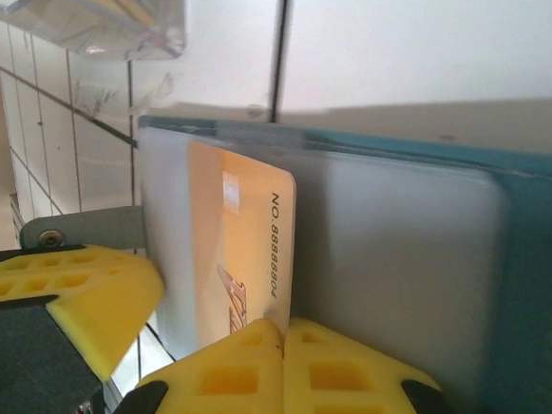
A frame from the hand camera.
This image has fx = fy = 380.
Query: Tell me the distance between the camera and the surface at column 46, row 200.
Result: 14.4 inches
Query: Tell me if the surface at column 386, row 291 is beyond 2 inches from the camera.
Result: Yes
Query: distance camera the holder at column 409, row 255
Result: 2.6 inches
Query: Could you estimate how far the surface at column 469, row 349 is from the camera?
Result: 2.4 inches
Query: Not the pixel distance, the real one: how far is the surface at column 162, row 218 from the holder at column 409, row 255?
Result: 4.0 inches
